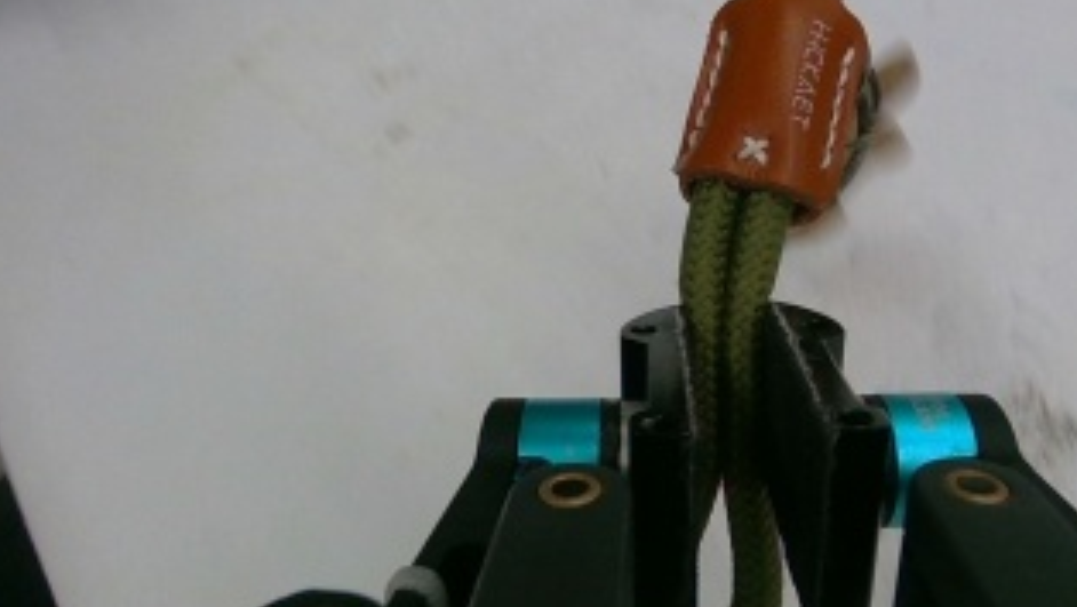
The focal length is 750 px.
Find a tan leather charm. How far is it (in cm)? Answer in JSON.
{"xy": [787, 60], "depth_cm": 8.9}
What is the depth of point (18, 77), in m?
0.34
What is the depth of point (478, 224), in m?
0.24
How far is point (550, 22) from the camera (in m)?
0.28
